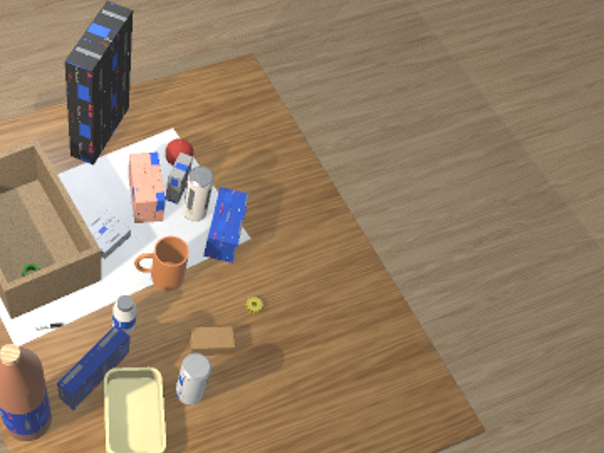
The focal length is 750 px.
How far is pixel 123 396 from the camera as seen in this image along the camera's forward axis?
1374mm

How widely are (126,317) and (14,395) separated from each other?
32.4 centimetres

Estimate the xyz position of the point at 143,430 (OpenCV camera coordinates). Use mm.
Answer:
(-290, 377, 1349)

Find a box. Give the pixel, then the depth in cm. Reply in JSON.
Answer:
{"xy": [225, 225], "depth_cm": 154.8}

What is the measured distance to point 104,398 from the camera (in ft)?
4.344

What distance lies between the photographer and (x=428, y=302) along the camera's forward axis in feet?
7.858

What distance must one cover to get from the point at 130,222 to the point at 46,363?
0.366m

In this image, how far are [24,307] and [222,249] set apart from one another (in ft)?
1.376

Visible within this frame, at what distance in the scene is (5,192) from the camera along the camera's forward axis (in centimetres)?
155.6

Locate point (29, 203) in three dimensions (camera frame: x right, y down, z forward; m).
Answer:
(-0.581, -0.053, 1.554)

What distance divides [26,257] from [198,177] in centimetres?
39.3

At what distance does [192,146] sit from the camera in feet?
5.507

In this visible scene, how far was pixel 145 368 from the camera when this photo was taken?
137.5 cm

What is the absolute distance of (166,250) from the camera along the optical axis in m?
1.514

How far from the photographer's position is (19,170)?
152.8 cm
